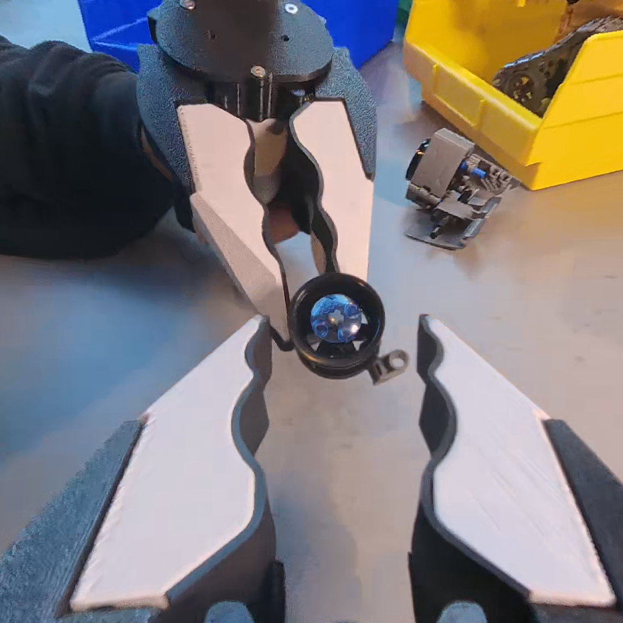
[request] Along the viewing direction, how far away is pixel <469, 218>?
[reply] around 30.2 centimeters
[request] Which one is closer up, pixel <12, 538> or pixel <102, 589>?
[reply] pixel <102, 589>
[request] Between pixel <141, 587> and pixel <497, 46>, what's closest to the camera?
[reply] pixel <141, 587>
